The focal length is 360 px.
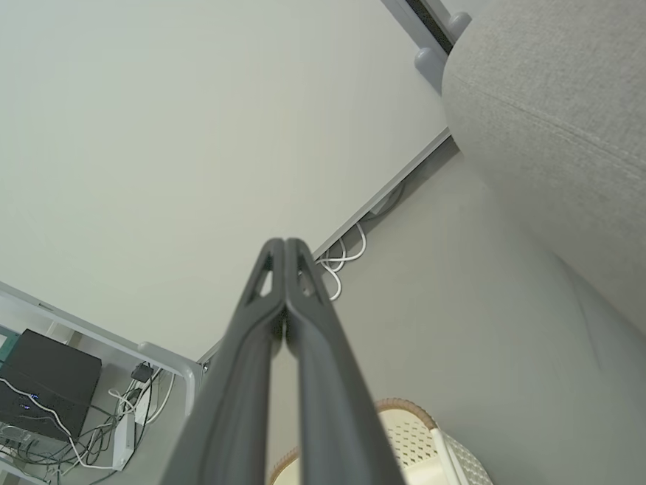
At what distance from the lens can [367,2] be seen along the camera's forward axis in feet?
1.980

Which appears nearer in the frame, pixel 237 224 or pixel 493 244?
pixel 493 244

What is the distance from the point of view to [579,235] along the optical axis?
27.1 cm

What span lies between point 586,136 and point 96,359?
102.50 inches

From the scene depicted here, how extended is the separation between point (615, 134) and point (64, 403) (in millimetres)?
2277

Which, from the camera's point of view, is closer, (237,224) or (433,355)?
(433,355)

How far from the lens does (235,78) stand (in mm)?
625

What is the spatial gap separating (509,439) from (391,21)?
0.663 m

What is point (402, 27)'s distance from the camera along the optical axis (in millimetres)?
638

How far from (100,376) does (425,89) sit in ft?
7.467

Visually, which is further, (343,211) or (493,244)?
(343,211)

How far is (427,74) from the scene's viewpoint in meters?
0.692

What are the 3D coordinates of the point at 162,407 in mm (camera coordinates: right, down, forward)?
(-556, 574, 1212)

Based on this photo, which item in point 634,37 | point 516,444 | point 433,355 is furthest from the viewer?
point 433,355

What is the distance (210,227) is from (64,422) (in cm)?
159.9

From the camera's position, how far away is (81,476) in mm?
1409

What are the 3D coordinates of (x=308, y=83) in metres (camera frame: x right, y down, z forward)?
(-0.027, -0.294, 0.657)

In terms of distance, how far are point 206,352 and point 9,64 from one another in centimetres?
79.5

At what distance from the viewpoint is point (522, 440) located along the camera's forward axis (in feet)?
1.536

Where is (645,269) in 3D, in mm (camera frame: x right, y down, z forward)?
(182, 15, 215)

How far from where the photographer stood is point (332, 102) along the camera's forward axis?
686 mm

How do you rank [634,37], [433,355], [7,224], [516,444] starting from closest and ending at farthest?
[634,37]
[516,444]
[433,355]
[7,224]

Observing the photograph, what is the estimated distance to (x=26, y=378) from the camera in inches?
64.38
